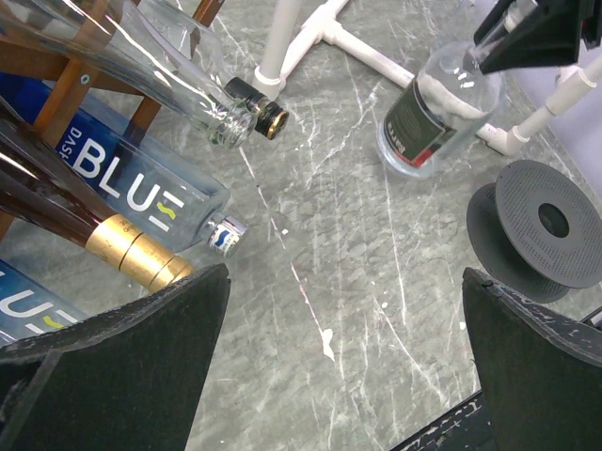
Q: Counting the grey perforated spool and the wine bottle at 20,178, how many lie further left in the image than the wine bottle at 20,178: none or one?
A: none
Q: Drawing a vertical divider line midway between the grey perforated spool and the wine bottle at 20,178, which side of it is the grey perforated spool on, right or left?
A: right
Q: With one ping from a sonar on the camera, would it pick up the echo off the wine bottle at 20,178 before the one off the grey perforated spool?
A: yes
Q: Would a student be correct in claiming the camera is closer to the grey perforated spool than to the wine bottle at 20,178?
A: no
